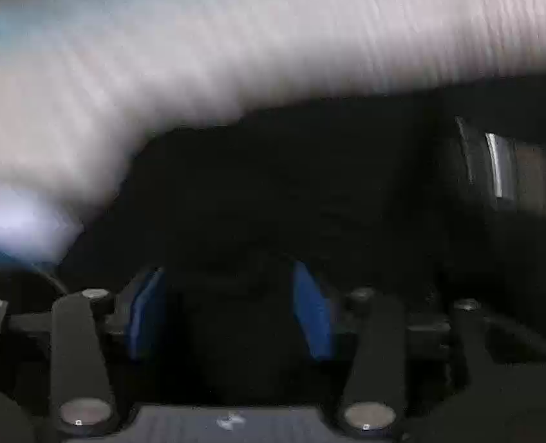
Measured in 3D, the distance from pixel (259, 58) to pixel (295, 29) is 3.9 cm.
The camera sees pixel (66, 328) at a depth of 8.0 cm.
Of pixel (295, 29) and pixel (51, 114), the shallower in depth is pixel (295, 29).
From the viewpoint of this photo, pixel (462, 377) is 7.1 cm away.
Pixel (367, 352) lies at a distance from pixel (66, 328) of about 5.3 cm.
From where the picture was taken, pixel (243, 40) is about 37.0 cm away.
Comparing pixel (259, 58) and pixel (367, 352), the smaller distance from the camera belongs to pixel (367, 352).
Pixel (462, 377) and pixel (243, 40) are 34.9 cm apart.
